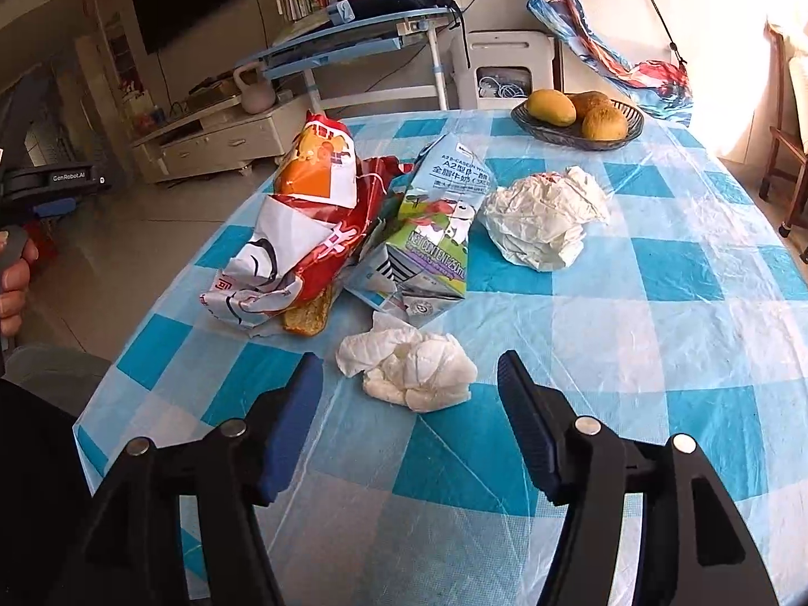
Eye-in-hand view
Say right or left: which way should the fruit bowl near (559, 135) move to be centred horizontally in this photo? Answer: Left
Is the white tissue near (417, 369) more than 8 centimeters wide? Answer: No
Seen from the wrist camera, is moving the white tissue toward the fruit bowl near (559, 135) a move to the right or to the left? Answer: Right
The white tissue is fixed in place. Closer to the camera or farther from it: which way does the fruit bowl near (559, 135) have to go to reach it? Answer: Closer
To get to the white tissue, does the fruit bowl near (559, 135) need to travel up or down in the frame? Answer: Down
